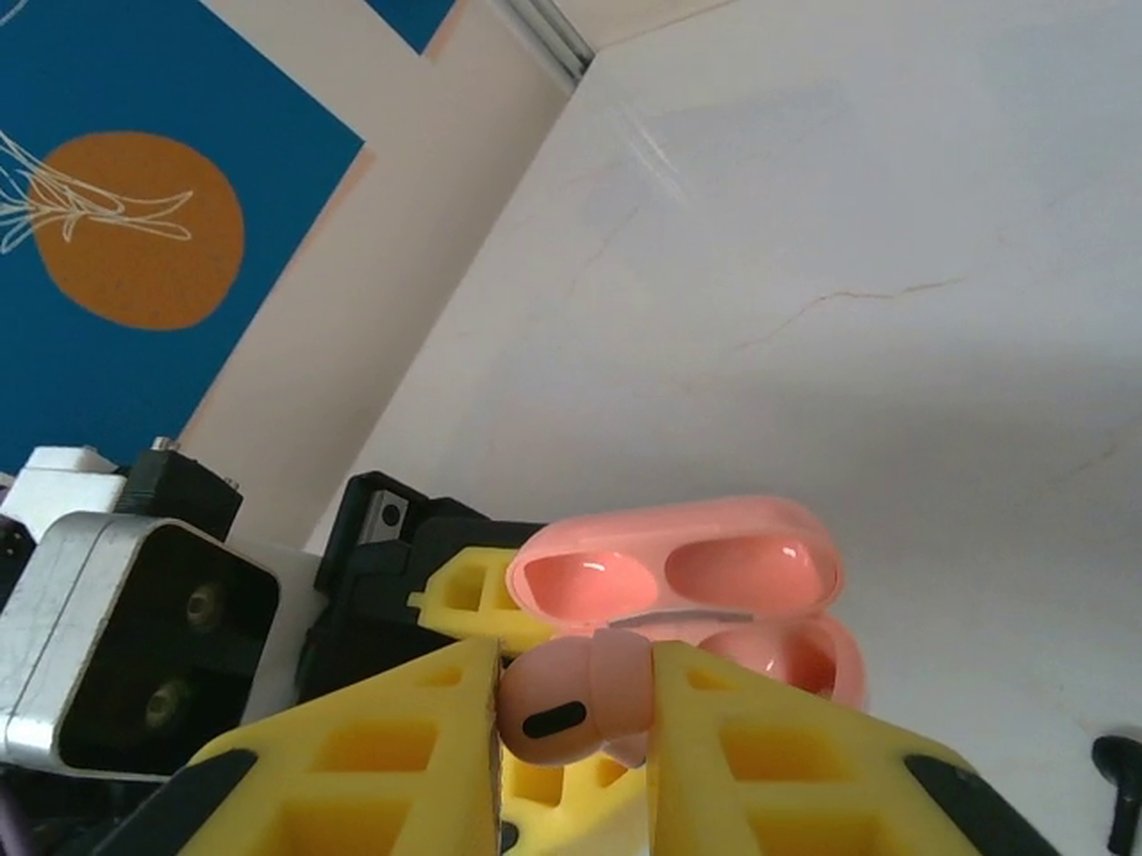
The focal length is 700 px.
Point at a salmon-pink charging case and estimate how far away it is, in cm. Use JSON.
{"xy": [736, 578], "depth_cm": 12.1}
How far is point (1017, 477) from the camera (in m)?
0.270
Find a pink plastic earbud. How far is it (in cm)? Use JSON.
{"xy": [577, 696], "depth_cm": 8.4}
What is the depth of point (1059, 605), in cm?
24.1
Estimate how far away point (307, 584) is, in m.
0.178
